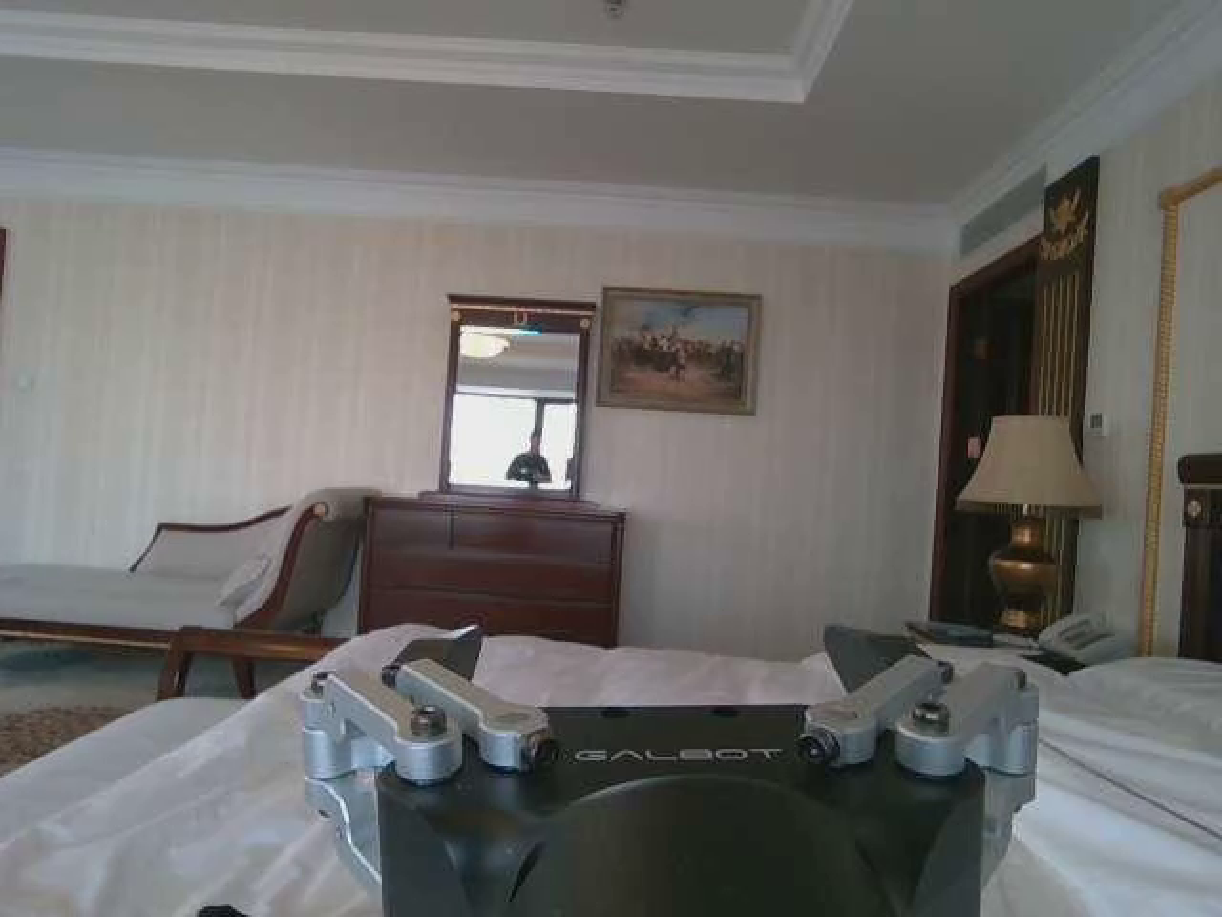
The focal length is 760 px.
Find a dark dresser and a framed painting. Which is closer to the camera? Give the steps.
Dark dresser: pixel (506, 564), depth: about 323.5 cm
Framed painting: pixel (676, 352), depth: about 369.2 cm
Depths: 323.5 < 369.2
Answer: dark dresser
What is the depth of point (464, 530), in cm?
324.9
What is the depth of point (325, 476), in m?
3.695
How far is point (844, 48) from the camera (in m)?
2.435
